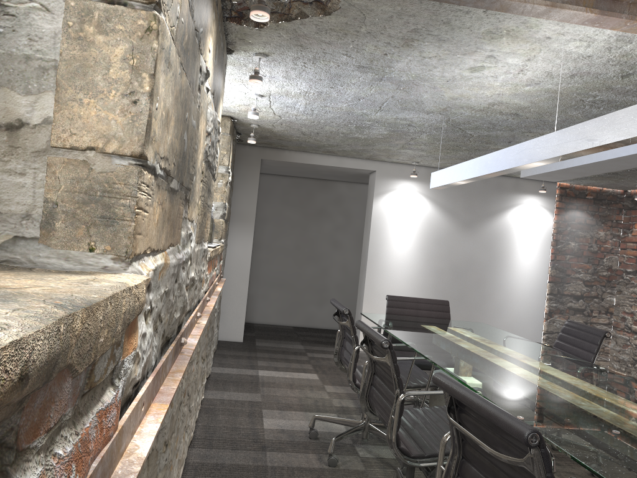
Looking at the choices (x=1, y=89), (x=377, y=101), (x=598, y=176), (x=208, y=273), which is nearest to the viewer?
(x=1, y=89)

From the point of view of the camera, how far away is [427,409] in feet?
8.35

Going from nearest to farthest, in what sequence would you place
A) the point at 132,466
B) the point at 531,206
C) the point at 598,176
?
the point at 132,466 < the point at 598,176 < the point at 531,206

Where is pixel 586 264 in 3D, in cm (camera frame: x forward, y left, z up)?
(578, -281, -27)

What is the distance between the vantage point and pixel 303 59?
300cm

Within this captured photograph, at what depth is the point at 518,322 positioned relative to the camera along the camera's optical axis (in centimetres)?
644

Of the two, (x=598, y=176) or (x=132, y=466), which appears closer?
(x=132, y=466)

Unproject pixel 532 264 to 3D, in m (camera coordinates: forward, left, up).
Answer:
(6.46, -2.51, -0.29)

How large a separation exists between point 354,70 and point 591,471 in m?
2.40

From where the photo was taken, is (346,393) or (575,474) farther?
(346,393)

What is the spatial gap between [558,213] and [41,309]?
659cm

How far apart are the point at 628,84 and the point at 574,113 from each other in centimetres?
64

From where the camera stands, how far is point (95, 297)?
2.36 feet

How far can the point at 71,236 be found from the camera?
99cm

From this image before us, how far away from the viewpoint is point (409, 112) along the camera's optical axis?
3930mm

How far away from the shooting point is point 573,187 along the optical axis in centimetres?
615

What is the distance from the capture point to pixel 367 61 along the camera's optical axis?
9.60 ft

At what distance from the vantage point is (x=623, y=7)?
1993 mm

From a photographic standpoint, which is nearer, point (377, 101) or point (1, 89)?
point (1, 89)

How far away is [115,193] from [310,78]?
8.32 ft

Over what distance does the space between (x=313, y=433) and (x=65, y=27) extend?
2.79m

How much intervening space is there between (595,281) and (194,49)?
17.2 feet

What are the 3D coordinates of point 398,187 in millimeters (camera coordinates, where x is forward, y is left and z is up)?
(6240, -904, 581)
